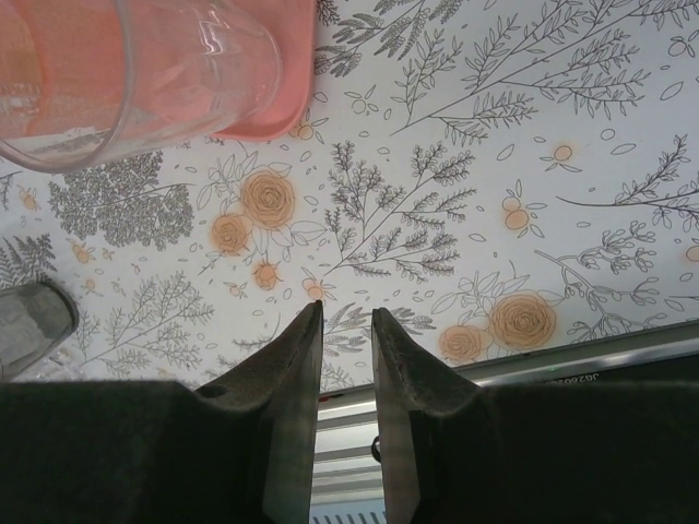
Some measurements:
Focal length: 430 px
1. Moving forward 10 cm along where it's aimed, does the hand stay short of the salmon-pink rectangular tray at x=287, y=19?
yes
2. Does the ray from the fingers go within 2 cm of the salmon-pink rectangular tray at x=287, y=19?
no
